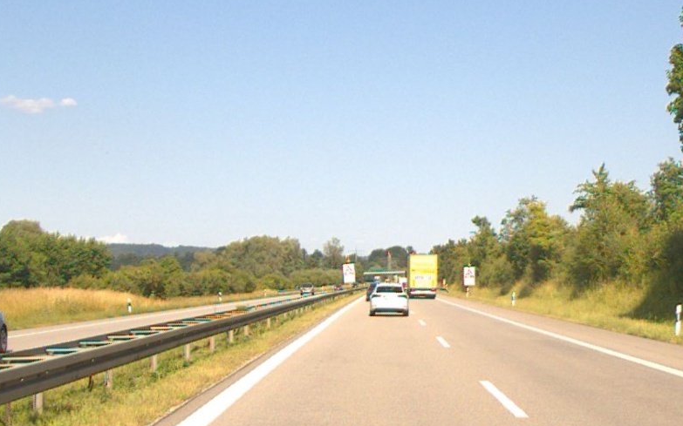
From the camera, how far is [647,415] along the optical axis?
16.2 meters

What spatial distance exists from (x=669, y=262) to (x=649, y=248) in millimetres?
5886

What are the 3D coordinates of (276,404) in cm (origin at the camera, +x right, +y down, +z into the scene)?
(-80, 224, 1721)

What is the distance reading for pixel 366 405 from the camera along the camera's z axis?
17218 mm

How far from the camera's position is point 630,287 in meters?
68.6

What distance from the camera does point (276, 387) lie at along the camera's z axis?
64.8ft

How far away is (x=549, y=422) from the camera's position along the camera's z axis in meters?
15.1

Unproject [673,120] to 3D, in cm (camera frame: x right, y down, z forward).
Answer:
(1117, -296, 4695)

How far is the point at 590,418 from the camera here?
613 inches

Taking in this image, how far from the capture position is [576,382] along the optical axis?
846 inches

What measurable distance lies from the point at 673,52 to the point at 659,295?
16.2 m

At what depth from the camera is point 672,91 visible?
157 feet

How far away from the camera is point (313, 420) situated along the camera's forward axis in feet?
50.3

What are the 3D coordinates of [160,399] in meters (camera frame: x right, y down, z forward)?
(-2.15, 2.12, 16.86)
